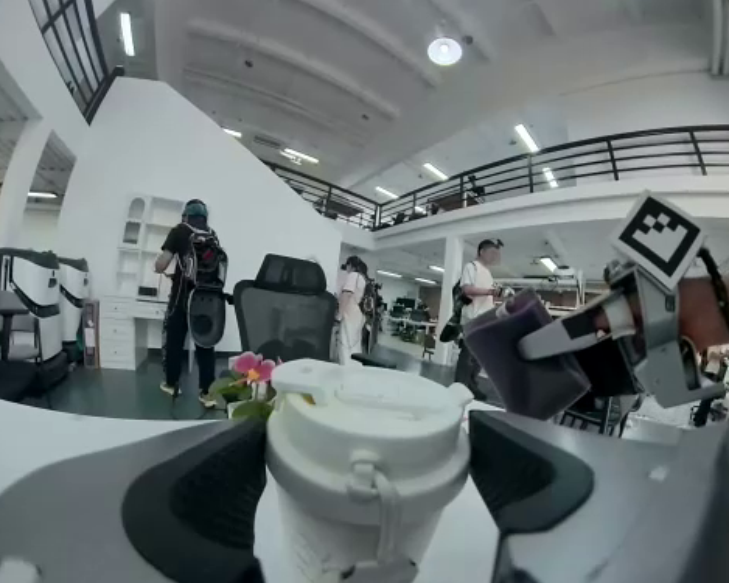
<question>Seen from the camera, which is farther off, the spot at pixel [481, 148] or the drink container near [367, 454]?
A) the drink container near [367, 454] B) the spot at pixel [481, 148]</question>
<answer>B</answer>
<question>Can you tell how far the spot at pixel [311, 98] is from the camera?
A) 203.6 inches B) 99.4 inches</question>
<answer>A</answer>
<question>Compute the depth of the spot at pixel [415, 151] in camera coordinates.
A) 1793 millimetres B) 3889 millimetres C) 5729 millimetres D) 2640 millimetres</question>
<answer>C</answer>
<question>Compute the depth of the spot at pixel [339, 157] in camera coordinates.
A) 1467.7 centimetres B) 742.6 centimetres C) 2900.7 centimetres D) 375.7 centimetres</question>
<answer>B</answer>
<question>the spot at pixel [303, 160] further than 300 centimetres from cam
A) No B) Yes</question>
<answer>B</answer>
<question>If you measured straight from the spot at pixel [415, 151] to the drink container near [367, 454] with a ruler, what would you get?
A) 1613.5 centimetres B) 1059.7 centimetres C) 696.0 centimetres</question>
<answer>C</answer>
